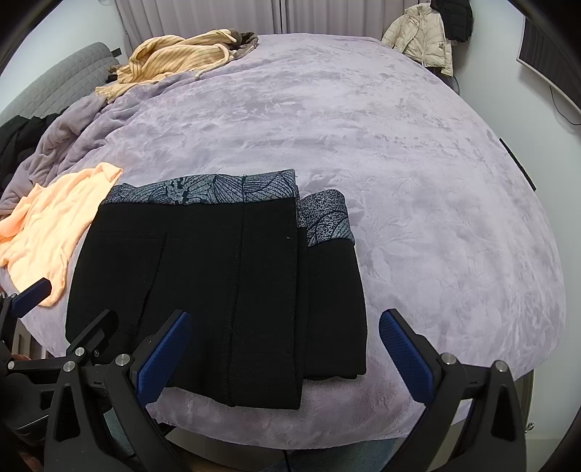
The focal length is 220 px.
front-most of the black pants seen at <218, 291>, the point at <327, 225>	The black pants seen at <218, 291>
deeper object, the point at <386, 354> vs the point at <399, 196>	The point at <399, 196>
the bed seen at <418, 182> depth	252 millimetres
closer one (the point at <377, 161>, the point at <376, 400>)	The point at <376, 400>
depth to the point at <139, 157>	345 millimetres
the point at <458, 158> observed depth	271 millimetres
